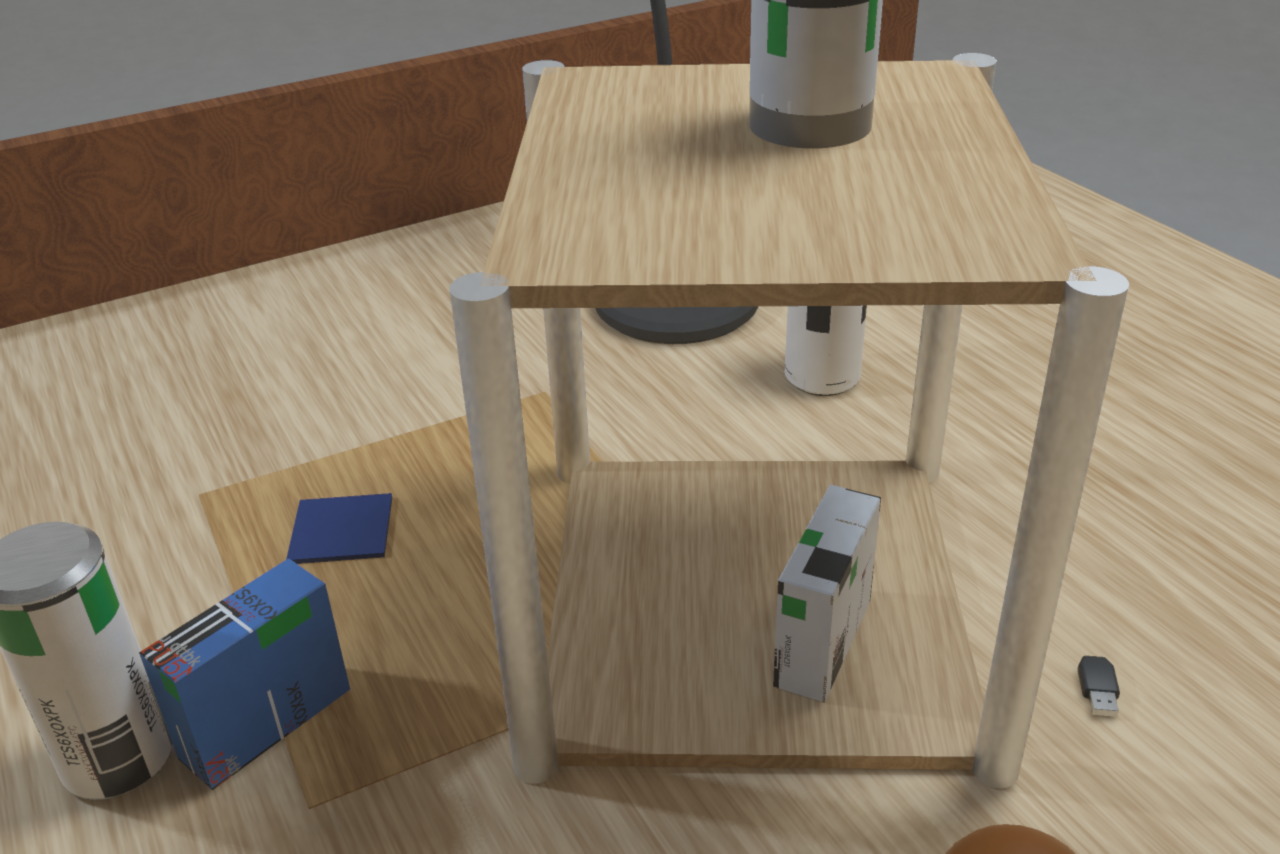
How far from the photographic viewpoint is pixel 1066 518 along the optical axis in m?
0.48

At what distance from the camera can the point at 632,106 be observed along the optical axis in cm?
58.7

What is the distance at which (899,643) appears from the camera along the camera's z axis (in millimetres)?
644

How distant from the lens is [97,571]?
1.750 ft

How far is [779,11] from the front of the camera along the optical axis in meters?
0.51

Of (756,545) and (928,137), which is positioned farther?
(756,545)

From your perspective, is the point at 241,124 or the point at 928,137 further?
the point at 241,124

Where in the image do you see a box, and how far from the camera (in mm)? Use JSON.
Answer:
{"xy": [825, 592], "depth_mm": 572}

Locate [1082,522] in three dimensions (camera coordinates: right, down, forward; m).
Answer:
(0.263, 0.057, 0.735)

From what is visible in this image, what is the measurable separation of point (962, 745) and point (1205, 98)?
2.89m

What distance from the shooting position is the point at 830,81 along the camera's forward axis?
0.52 metres

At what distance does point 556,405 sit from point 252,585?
0.729 ft

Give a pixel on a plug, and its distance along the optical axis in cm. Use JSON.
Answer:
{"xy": [1099, 685], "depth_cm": 62.0}

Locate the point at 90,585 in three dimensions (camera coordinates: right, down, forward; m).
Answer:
(-0.236, 0.068, 0.530)

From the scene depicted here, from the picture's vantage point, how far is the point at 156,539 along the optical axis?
0.75 meters

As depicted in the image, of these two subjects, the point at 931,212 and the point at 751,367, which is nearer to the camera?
the point at 931,212

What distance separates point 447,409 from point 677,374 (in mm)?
164

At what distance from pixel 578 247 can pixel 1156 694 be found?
0.38 m

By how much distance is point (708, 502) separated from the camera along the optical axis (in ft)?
2.44
